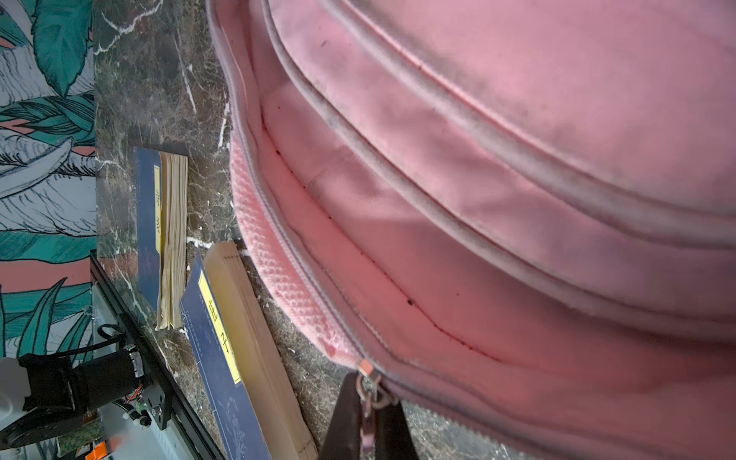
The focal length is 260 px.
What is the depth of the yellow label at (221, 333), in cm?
21.4
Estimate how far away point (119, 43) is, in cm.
35.8
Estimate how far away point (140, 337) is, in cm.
40.6
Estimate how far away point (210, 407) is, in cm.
29.6
